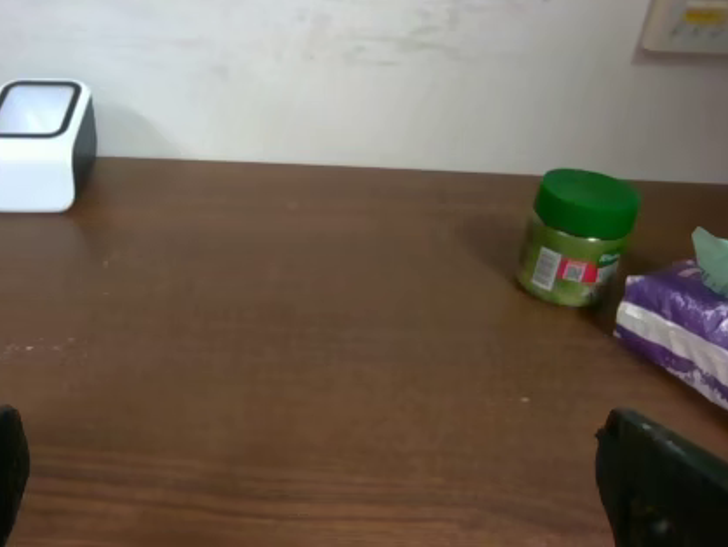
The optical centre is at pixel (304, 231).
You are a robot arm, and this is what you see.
Prompt: I need the 3D location of the jar in the camera's coordinate frame (x right, y up, z backward). What is it in mm?
Response: [187, 18, -375]

